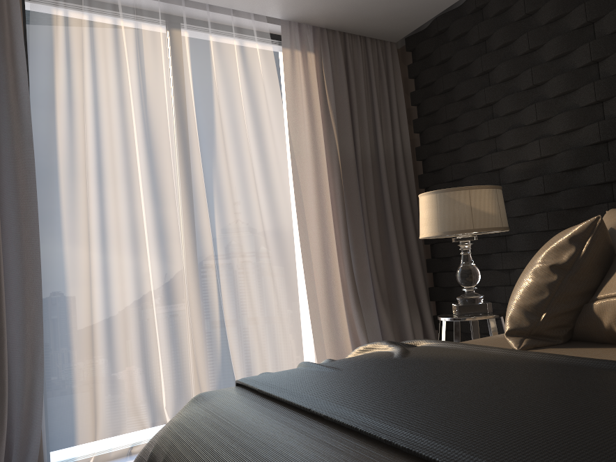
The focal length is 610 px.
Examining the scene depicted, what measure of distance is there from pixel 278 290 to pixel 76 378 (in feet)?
3.98

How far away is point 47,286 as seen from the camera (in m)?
3.12

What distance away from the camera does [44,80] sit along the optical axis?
3179 mm

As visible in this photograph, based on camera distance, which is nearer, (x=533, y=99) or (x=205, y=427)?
(x=205, y=427)

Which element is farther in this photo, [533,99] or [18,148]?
[533,99]

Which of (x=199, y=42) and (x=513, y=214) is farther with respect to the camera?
(x=199, y=42)

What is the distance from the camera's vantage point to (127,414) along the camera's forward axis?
325cm

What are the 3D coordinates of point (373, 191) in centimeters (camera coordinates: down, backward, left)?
(-27, -417, -45)

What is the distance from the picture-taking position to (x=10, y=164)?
3.00m

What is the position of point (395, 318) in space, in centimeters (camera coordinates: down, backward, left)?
(59, -414, -59)

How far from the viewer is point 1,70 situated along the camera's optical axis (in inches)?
120

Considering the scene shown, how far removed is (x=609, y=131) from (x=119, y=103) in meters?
2.50

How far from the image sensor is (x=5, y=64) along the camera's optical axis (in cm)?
304

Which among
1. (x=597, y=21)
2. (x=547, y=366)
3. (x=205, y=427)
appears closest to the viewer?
(x=547, y=366)

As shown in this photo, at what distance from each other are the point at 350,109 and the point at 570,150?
1.65m

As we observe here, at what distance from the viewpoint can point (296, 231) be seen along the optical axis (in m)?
3.90

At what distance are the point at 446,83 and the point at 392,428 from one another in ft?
10.6

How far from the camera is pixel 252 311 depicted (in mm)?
3669

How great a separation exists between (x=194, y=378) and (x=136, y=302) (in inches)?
20.0

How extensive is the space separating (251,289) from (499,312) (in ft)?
4.84

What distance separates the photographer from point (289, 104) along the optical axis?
3.92 metres

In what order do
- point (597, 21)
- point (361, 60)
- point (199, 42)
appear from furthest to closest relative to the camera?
point (361, 60)
point (199, 42)
point (597, 21)

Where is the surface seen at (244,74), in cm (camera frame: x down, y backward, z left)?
(-97, -383, 38)
